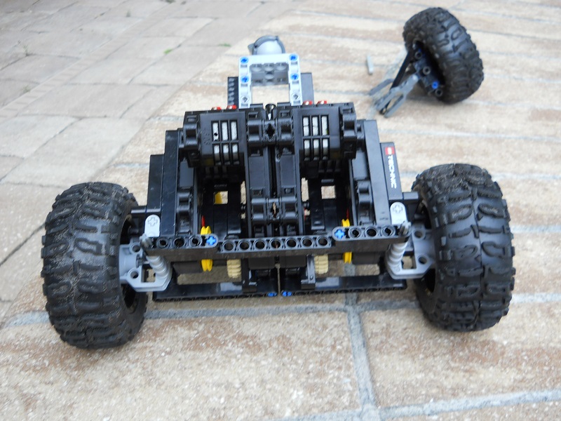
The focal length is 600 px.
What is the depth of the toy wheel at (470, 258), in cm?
34.2
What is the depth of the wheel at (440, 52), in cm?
58.1
